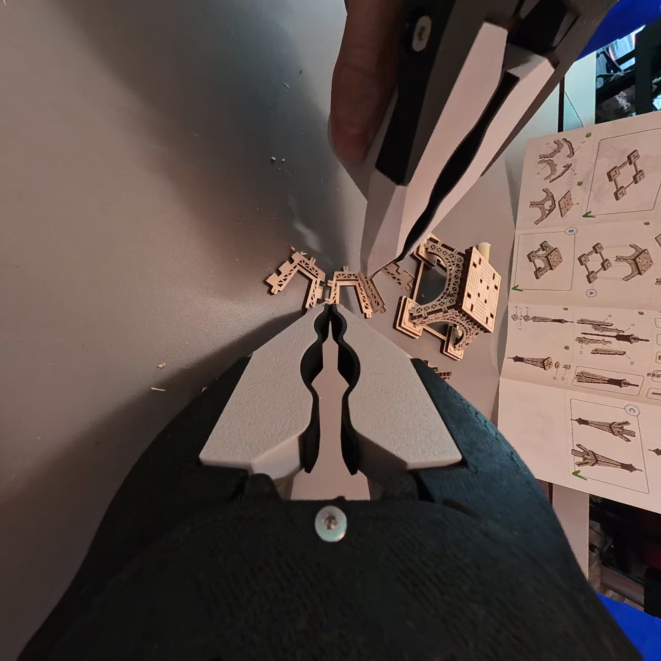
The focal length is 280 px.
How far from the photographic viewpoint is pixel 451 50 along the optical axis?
0.067 m

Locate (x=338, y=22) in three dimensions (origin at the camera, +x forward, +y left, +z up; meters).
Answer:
(0.177, -0.005, 0.196)

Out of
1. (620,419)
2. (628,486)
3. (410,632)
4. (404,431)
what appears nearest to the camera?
(410,632)

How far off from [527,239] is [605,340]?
12.5 cm

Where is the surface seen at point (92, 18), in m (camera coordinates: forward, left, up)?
(0.107, 0.092, 0.120)

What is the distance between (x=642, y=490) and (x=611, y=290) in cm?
17.1

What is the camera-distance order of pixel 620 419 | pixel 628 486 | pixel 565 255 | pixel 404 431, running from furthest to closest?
pixel 565 255
pixel 620 419
pixel 628 486
pixel 404 431

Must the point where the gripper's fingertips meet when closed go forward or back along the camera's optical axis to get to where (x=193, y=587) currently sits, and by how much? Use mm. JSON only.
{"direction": "back", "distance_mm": 110}

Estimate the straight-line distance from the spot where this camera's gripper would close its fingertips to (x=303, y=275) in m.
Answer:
0.023

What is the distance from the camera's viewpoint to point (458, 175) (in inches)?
4.57

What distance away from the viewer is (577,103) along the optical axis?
0.456m

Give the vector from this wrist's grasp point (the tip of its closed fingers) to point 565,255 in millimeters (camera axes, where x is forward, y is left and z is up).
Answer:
(130, -239, 62)

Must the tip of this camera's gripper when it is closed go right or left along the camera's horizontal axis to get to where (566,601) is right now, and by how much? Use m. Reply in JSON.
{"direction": "right", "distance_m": 0.038}

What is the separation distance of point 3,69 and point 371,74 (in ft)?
0.405

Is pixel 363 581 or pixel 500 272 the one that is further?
pixel 500 272

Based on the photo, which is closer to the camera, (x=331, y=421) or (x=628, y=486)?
(x=331, y=421)

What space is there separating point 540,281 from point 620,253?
6.6cm

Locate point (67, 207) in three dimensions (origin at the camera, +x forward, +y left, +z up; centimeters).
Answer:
(10.2, 9.7, 4.5)

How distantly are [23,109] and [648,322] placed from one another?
1.392 ft

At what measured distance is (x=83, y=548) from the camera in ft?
0.334

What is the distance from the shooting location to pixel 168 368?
0.391ft

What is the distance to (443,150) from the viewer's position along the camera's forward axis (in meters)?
0.094

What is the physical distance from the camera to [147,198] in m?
0.116

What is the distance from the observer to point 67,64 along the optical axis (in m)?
0.103

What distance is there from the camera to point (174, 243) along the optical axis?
12.1cm

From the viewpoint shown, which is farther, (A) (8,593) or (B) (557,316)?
(B) (557,316)

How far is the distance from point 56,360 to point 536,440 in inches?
13.18
